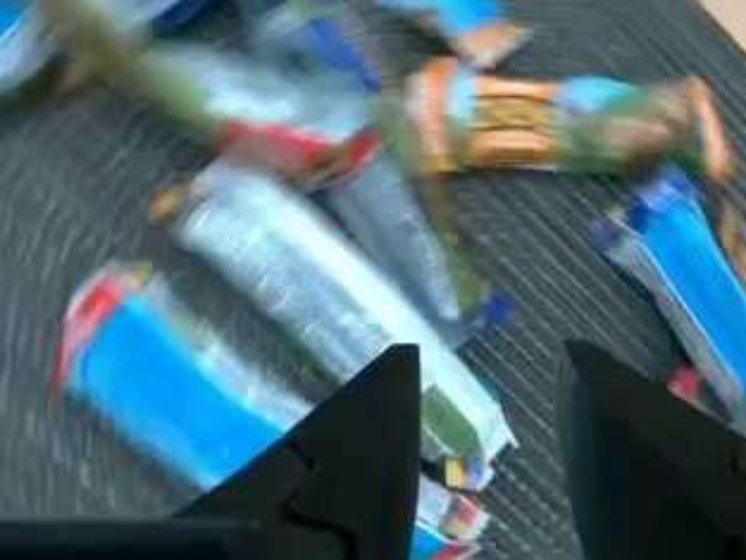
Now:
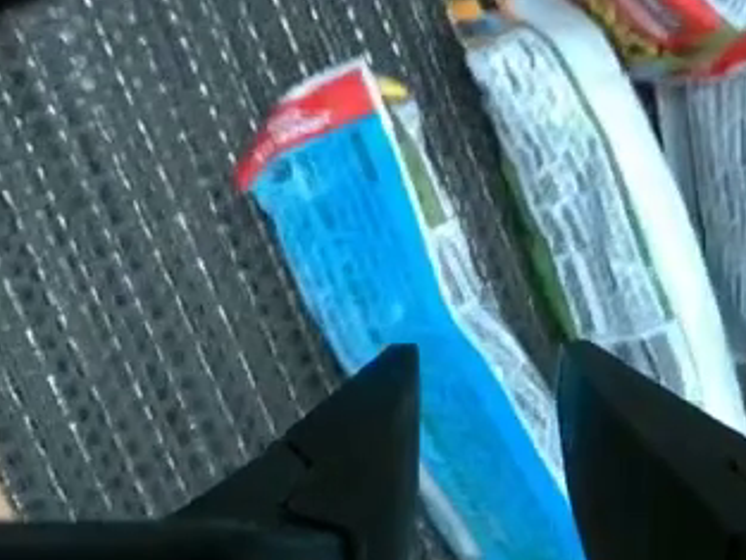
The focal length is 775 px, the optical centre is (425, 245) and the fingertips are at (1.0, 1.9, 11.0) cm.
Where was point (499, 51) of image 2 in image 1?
[202, 216]
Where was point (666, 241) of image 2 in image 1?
[364, 291]
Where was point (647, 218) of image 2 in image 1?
[345, 281]
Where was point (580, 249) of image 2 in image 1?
[312, 321]
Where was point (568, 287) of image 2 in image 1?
[318, 348]
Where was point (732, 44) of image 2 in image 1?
[349, 149]
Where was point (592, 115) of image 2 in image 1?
[279, 231]
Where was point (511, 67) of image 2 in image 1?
[213, 224]
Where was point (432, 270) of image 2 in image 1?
[214, 380]
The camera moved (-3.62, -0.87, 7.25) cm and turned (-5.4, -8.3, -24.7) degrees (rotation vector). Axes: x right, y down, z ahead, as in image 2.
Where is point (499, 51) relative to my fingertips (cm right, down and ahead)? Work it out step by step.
In image 1: (202, 216)
Lens distortion: small
With the camera's turn undone = (202, 216) rotated by (5.4, 8.3, 24.7) degrees = (361, 80)
Shift in x = 361 - 499 = -138 px
Pixels from centre = 361 - 425 = -64 px
Depth = (focal length · move right - pixels from centre · move ahead) / shift = (775 · (-3.62) - (-64) · 7.25) / (-138) = (-2805.5 - (-464)) / (-138) = -2341.5 / (-138) = 17.0 cm
Right of the camera = (x - centre x) · depth / focal length = (499 - 425) · 17.0 / 775 = 1.6 cm
Down from the camera = (y - centre y) · depth / focal length = (51 - 245) · 17.0 / 775 = -4.3 cm
From the fingertips = (right, down, depth) - fingertips = (1.6, -4.3, 17.0) - (1.0, 1.9, 11.0) = (0.6, -6.2, 6.0) cm
Between the fingers? no
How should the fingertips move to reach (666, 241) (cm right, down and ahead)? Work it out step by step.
In image 1: (364, 291)
Lens distortion: small
With the camera's turn undone = (364, 291) rotated by (5.4, 8.3, 24.7) degrees = (475, 214)
Shift in x = 475 - 666 = -191 px
Pixels from centre = 475 - 425 = 50 px
Depth = (focal length · move right - pixels from centre · move ahead) / shift = (775 · (-3.62) - 50 · 7.25) / (-191) = (-2805.5 - 362.5) / (-191) = -3168 / (-191) = 16.6 cm
Right of the camera = (x - centre x) · depth / focal length = (666 - 425) · 16.6 / 775 = 5.2 cm
Down from the camera = (y - centre y) · depth / focal length = (241 - 245) · 16.6 / 775 = -0.1 cm
From the fingertips = (right, down, depth) - fingertips = (5.2, -0.1, 16.6) - (1.0, 1.9, 11.0) = (4.2, -2.0, 5.6) cm
Between the fingers? no
